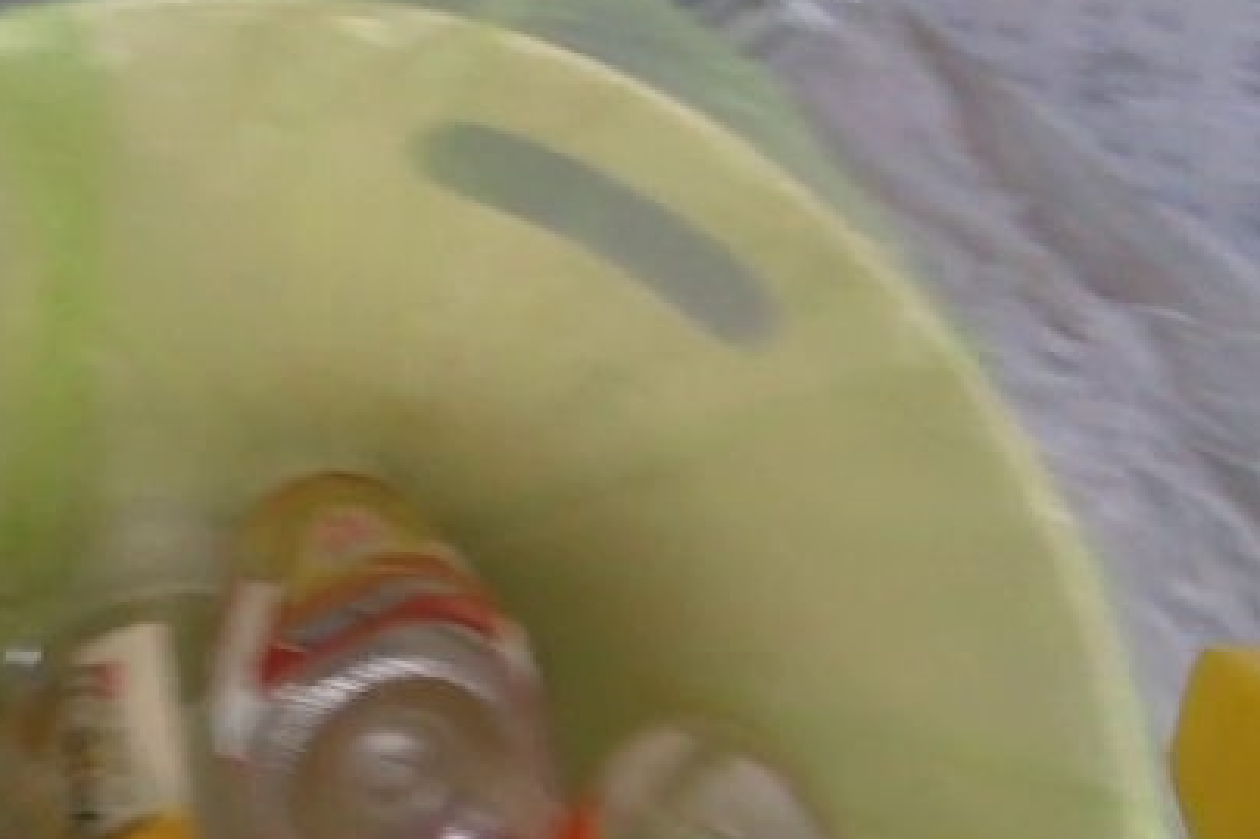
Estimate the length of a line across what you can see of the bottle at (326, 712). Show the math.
True size ≈ 6.6 cm
Edges: (210, 733), (535, 676)
Size in the image = √((535 − 210)² + (733 − 676)²) = 330 px
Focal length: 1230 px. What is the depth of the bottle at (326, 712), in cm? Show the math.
Distance from the camera = focal length × true size / size in the image = 1230 × 6.6 / 330 = 24.6 cm
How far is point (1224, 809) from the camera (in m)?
0.087
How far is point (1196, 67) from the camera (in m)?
0.647
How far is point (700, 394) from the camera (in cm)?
28.1
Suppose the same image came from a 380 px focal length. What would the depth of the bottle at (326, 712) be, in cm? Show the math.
Distance from the camera = focal length × true size / size in the image = 380 × 6.6 / 330 = 7.6 cm
